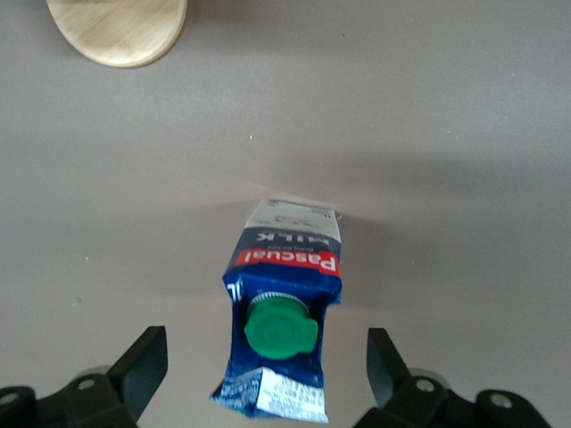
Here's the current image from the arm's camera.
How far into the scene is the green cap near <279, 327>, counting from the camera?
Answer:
around 6.6 in
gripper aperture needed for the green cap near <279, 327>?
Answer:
around 1.4 in
